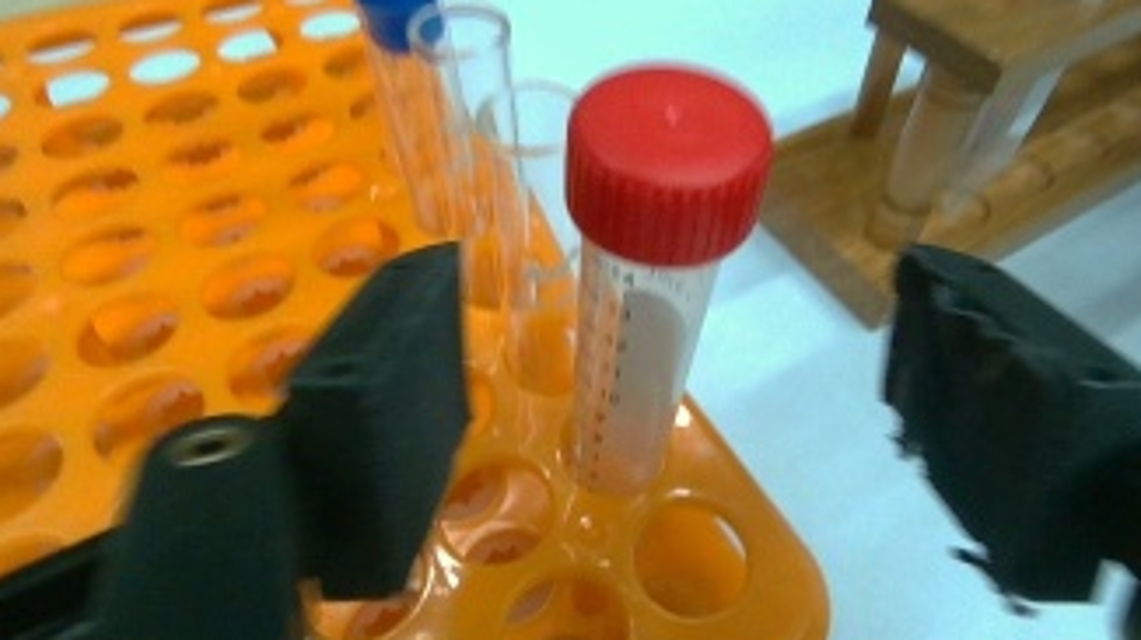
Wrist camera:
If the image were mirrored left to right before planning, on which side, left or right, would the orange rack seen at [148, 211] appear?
right
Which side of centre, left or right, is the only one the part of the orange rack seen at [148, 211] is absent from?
right
